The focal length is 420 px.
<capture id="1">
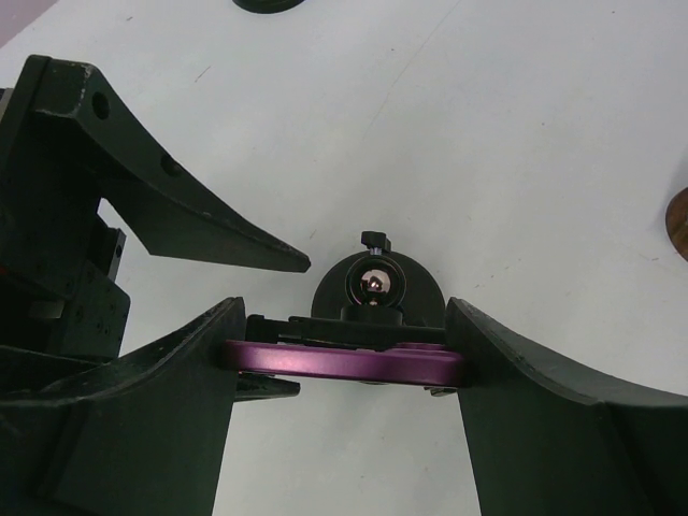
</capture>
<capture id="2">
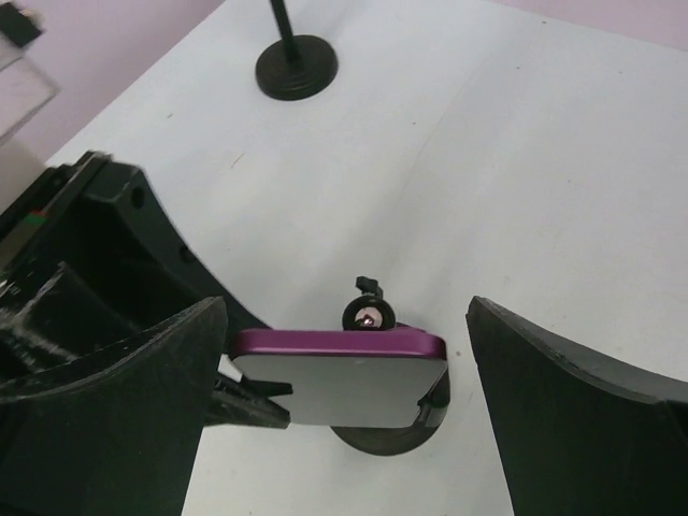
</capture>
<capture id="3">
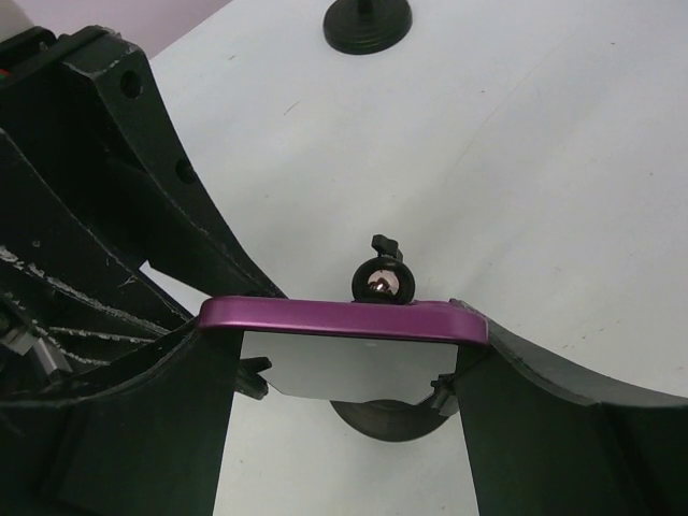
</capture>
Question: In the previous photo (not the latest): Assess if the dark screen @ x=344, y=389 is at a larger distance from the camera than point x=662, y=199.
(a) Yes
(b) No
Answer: b

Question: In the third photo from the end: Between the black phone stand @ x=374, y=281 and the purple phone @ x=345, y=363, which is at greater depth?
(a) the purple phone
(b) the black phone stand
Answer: b

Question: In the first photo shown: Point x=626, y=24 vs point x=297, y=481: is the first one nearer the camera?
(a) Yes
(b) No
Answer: b

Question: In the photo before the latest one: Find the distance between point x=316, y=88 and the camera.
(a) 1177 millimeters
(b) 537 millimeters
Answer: b

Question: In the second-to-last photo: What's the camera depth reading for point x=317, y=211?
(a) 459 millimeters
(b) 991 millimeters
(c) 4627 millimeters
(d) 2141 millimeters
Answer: a

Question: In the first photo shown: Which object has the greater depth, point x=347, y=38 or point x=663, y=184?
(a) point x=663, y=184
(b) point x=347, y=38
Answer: b

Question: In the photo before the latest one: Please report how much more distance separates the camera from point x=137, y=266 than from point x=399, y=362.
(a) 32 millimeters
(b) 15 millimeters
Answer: a

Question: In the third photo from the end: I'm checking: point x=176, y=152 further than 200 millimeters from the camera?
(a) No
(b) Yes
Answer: b

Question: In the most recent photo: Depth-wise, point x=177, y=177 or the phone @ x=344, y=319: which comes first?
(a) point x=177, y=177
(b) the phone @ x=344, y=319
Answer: b

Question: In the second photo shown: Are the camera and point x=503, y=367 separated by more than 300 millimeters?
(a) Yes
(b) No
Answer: b

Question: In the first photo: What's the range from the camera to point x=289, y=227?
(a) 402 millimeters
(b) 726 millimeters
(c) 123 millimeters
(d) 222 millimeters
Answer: a

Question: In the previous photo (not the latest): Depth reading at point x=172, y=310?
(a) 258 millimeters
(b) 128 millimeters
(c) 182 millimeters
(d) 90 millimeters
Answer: c

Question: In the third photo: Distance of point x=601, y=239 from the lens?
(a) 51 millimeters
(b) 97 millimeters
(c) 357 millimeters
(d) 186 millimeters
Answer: c

